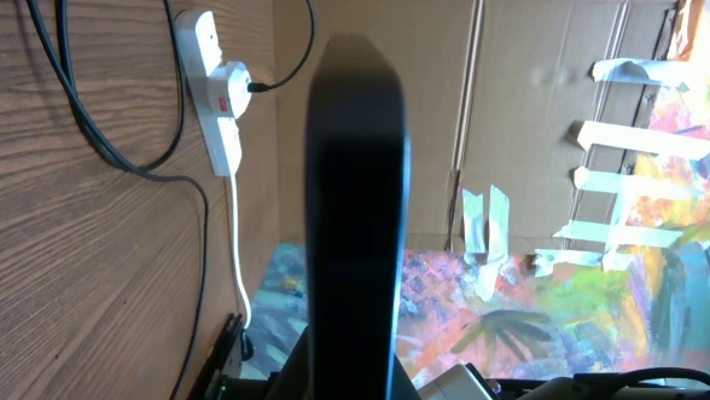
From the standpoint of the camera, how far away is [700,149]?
3.088 ft

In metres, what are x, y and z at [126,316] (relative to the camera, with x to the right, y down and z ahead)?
(-0.196, 0.099, 0.329)

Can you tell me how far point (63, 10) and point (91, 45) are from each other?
3.3 cm

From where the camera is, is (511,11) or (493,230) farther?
(493,230)

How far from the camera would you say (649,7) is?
83.4cm

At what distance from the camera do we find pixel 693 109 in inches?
35.75

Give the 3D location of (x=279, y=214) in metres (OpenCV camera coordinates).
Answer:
(-0.192, 0.037, 0.997)

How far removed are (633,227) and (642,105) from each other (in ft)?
1.044

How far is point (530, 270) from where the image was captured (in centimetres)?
107.1

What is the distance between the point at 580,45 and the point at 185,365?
0.967m

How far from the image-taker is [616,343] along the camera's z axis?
1.161 metres

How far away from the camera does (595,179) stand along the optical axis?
0.975 m

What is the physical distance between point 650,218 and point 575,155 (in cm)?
28.2

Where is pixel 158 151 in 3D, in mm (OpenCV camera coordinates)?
(-189, -46, 374)

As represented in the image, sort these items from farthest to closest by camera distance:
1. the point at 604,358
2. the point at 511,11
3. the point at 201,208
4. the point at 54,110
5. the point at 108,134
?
the point at 604,358 → the point at 511,11 → the point at 201,208 → the point at 108,134 → the point at 54,110

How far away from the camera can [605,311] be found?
112.0 cm

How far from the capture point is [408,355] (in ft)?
3.890

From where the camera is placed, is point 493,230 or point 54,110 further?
point 493,230

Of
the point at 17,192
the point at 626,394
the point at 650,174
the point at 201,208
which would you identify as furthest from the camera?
the point at 650,174

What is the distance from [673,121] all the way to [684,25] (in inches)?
8.11

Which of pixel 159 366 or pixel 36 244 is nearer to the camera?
pixel 36 244

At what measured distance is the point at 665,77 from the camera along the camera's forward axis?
2.901 feet

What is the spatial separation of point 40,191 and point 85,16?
4.95 inches
